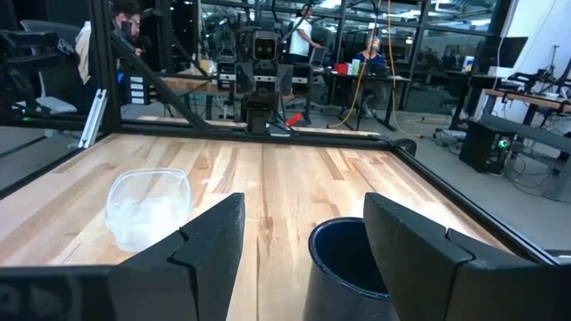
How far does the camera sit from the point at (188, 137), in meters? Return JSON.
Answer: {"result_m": 0.724}
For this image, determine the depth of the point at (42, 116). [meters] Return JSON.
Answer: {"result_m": 0.708}
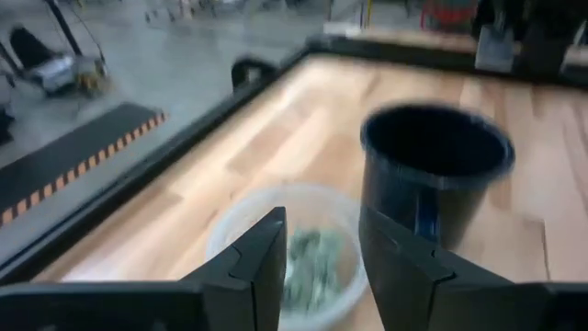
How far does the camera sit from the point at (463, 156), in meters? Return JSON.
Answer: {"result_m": 0.248}
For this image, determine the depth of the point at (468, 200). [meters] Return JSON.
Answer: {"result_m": 0.190}
